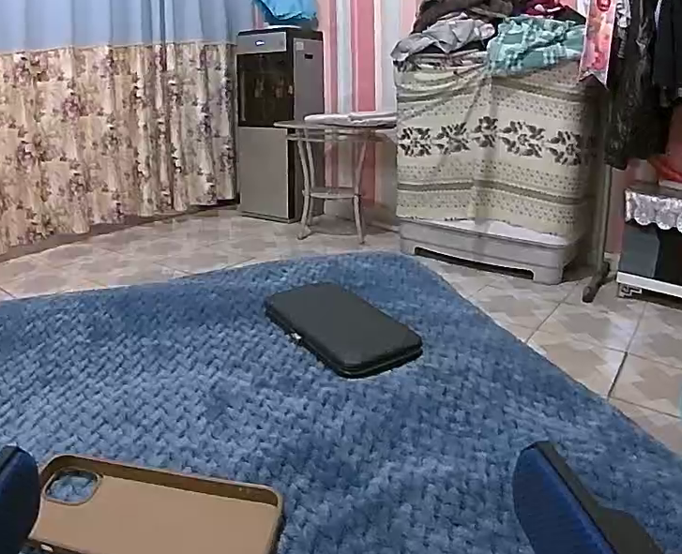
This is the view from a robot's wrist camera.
Where along the depth axis is the black wallet-like case at pixel column 343, row 328, counting from the camera?
50.4cm.
Which of the two, the spot at pixel column 117, row 11 or the spot at pixel column 401, row 387, is further from the camera?
The spot at pixel column 117, row 11.
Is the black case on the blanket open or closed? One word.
Closed
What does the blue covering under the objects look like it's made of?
Soft, plush fabric
How far away from the viewer does the brown phone case at pixel column 160, row 518 sit?
28.8cm.
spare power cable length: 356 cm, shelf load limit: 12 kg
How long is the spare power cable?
356 cm
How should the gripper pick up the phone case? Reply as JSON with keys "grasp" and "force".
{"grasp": "pinch the raised rim along one edge", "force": "light, so it doesn't flex"}
